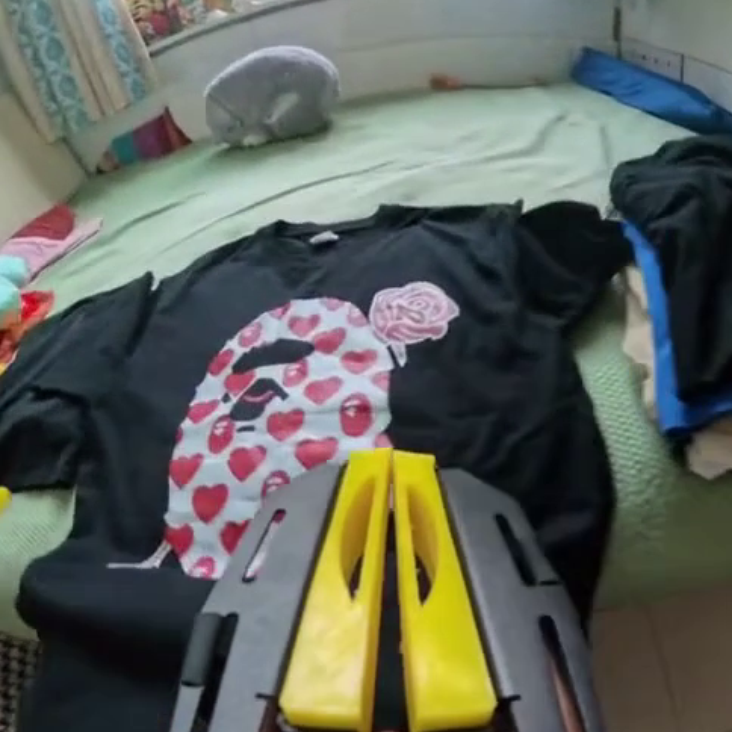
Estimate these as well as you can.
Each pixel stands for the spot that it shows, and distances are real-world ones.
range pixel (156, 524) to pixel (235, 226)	49.7 cm.
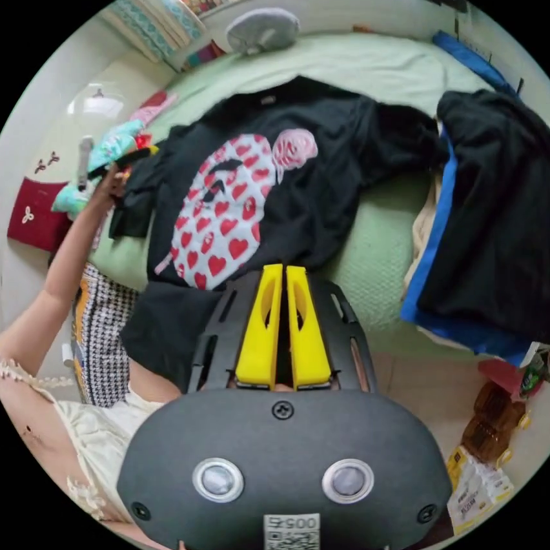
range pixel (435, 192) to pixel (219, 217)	30.9 cm.
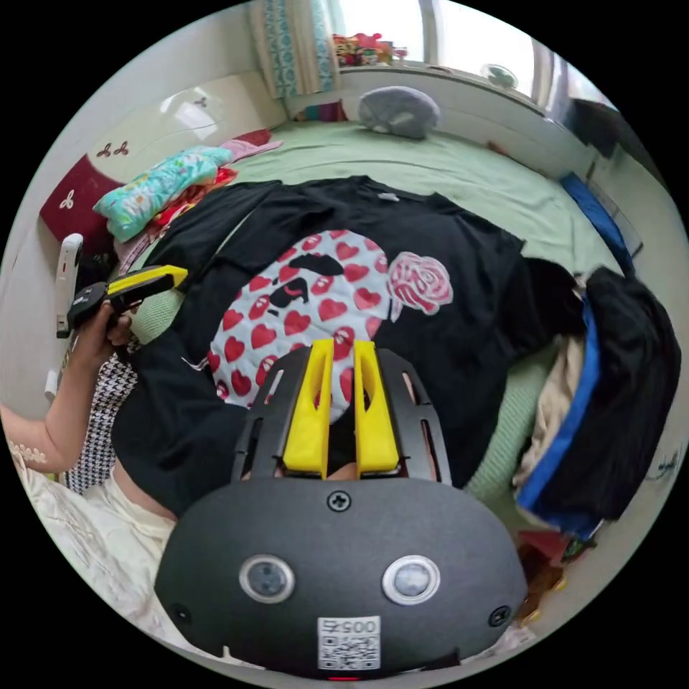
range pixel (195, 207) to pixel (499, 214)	70.2 cm.
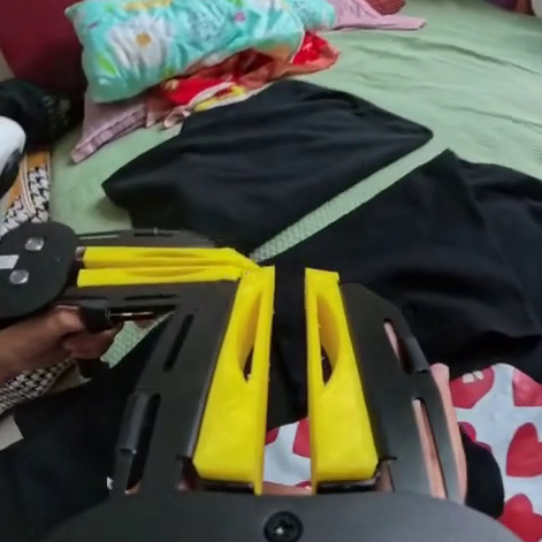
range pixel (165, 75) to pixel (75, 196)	23.7 cm.
